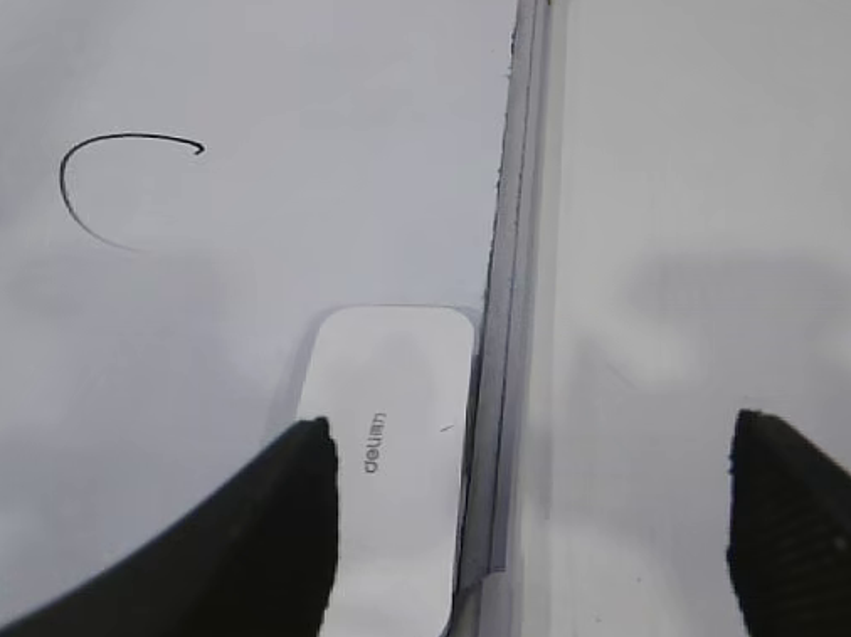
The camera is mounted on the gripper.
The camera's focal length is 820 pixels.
left or right of the gripper, the white eraser @ (387, 379)? Tell me briefly.
Answer: Left!
In the approach direction, what's the distance between the fingertips and the white eraser @ (387, 379)? Roughly is fine. Tell me briefly.
Answer: Around 17cm forward.
